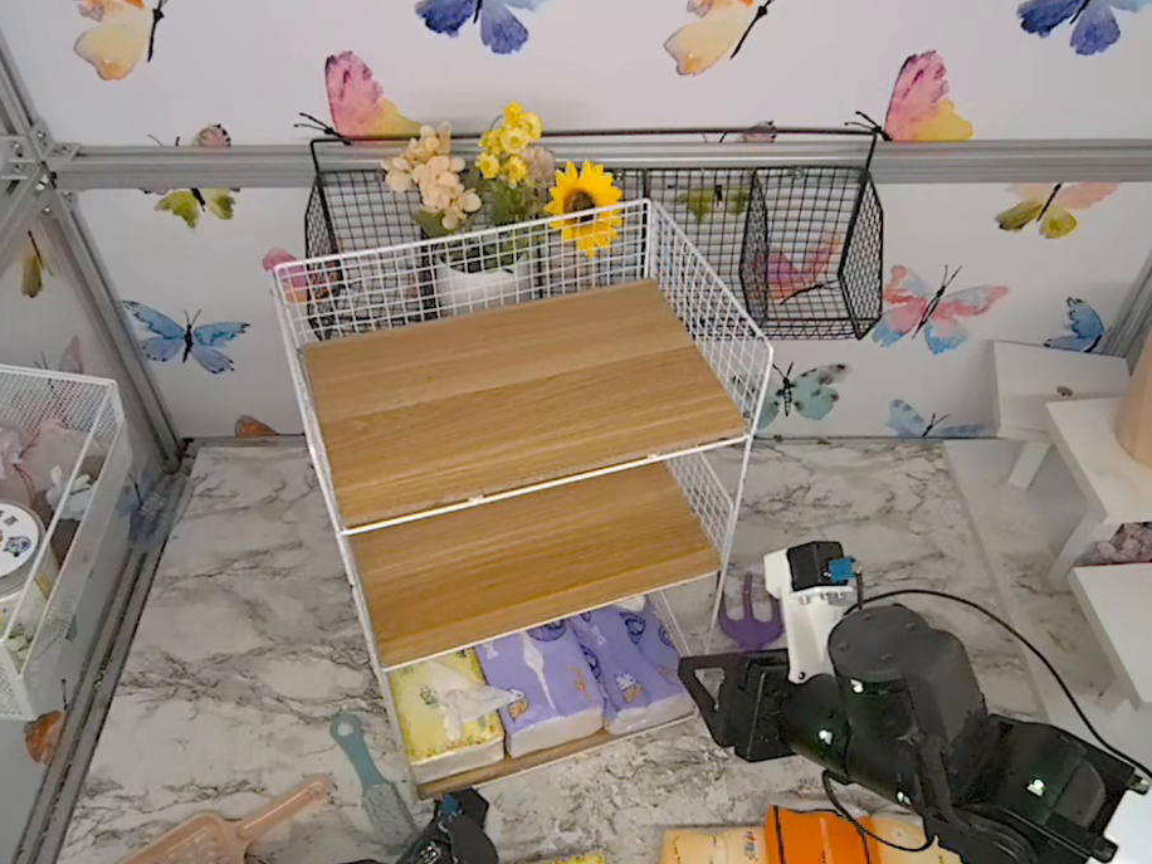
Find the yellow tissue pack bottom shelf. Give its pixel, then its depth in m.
(448, 706), 0.909 m
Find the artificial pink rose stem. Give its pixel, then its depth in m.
(47, 463), 0.800 m
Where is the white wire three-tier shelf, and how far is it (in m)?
(540, 426), 0.669 m
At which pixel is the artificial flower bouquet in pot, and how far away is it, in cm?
(487, 201), 86.5 cm
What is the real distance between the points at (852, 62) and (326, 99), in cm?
50.8
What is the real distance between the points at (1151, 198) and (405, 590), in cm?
88.0
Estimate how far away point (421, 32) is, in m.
0.881
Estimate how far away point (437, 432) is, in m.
0.668
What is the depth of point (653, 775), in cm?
94.7
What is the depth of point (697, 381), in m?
0.709
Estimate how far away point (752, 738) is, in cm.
61.5
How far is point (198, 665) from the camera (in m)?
1.022
